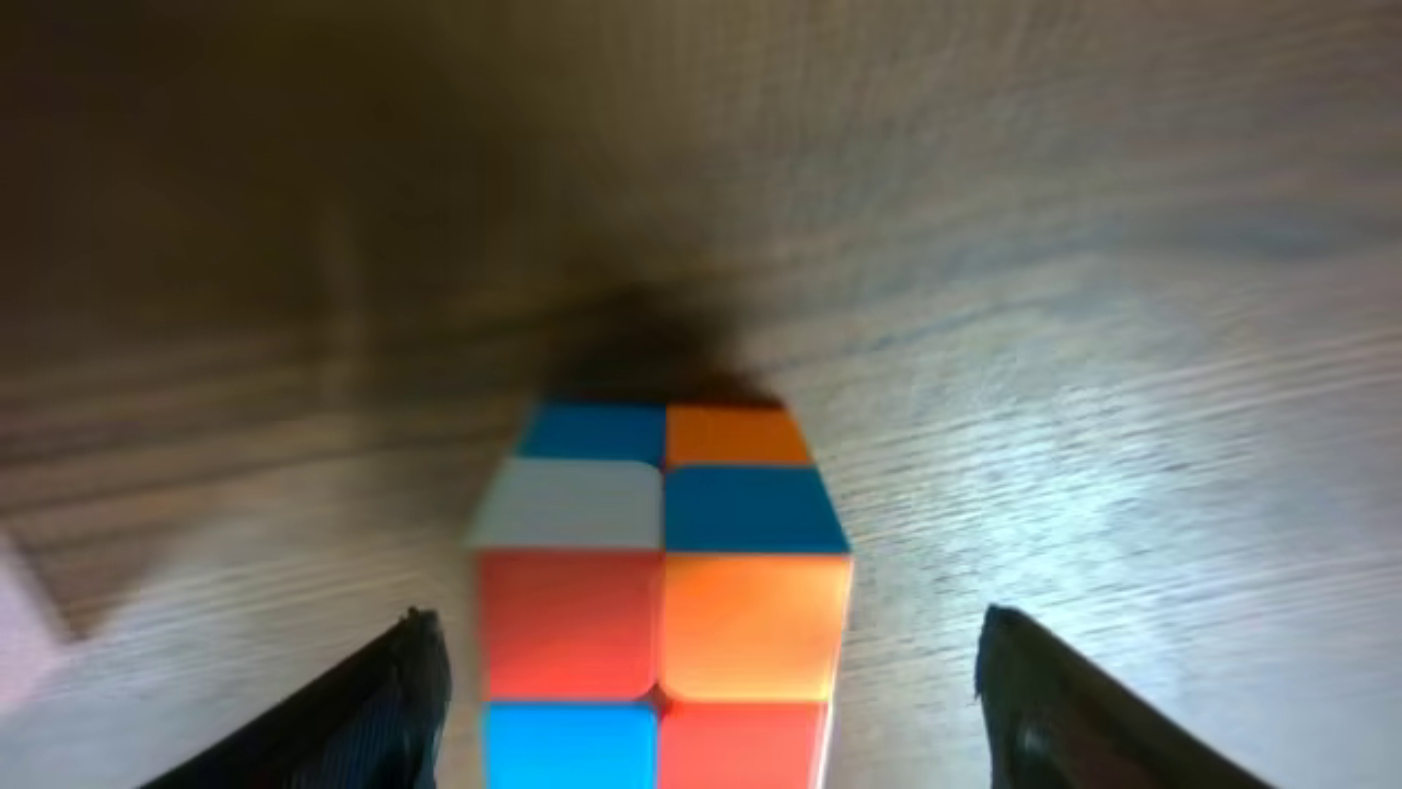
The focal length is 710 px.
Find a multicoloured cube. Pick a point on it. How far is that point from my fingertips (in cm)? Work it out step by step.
Where the fingertips would meet: at (693, 653), depth ≈ 9.5 cm
Multicoloured cube: at (660, 544), depth ≈ 9.1 cm
Forward = object depth − fingertip depth = 9.1 − 9.5 = -0.4 cm
Right of the fingertips ≈ -0.4 cm
Down from the fingertips ≈ -1.5 cm
Distance = √(forward² + right² + down²) = √((-0.4)² + (-0.4)² + (-1.5)²) = 1.6 cm
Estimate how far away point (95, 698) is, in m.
0.15
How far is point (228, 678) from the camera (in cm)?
15.5
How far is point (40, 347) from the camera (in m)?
0.13
